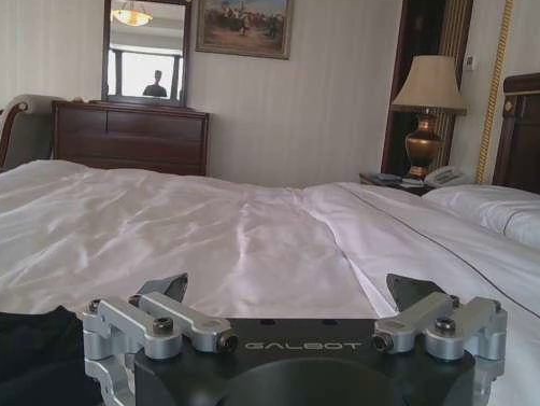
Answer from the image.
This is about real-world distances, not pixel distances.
- point-to-point distance the point at (x=66, y=155)–the point at (x=182, y=181): 1.93 m
- point-to-point distance the point at (x=455, y=159)–the point at (x=14, y=302): 2.50 m
- point-to-point distance the point at (x=321, y=98)–the point at (x=73, y=38): 2.14 m
- lens-to-point at (x=182, y=181) distance: 1.63 m
- camera range to the point at (x=73, y=38): 3.40 m
- farther one between the point at (x=14, y=302) and the point at (x=455, y=159): the point at (x=455, y=159)
- the point at (x=406, y=209) distance to camera: 1.19 m
